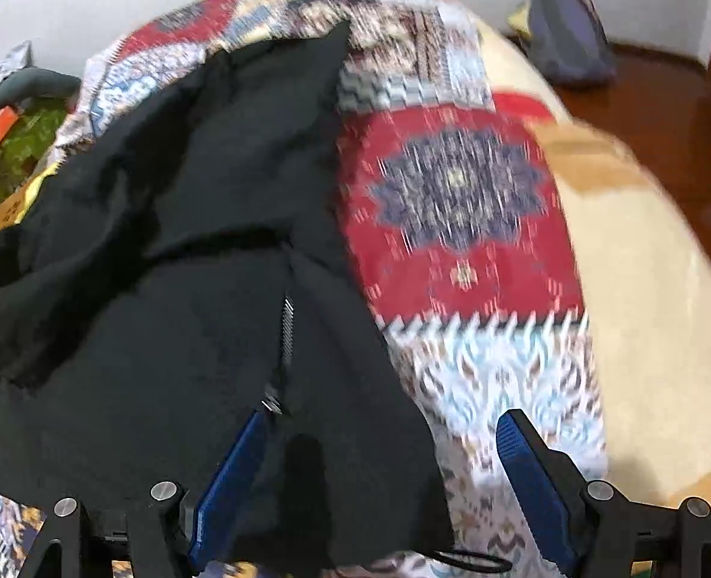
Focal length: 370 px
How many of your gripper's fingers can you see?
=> I can see two gripper fingers.
Check: the zipper at (286, 338) nearer than 10 centimetres to camera? (yes/no)
=> No
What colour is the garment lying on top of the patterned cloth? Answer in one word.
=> Black
Please give distance of the spot at (459, 284) from the zipper at (286, 338). Roughly is fine. Write numbers in words.
=> Nine centimetres
Is it the spot at (610, 420) or the spot at (439, 222) that's closer to the camera?
=> The spot at (610, 420)
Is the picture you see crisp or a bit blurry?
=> A bit blurry
How far away from the viewer does the spot at (459, 284) sit? Roughly is fine. Write numbers in words.
=> Nineteen centimetres
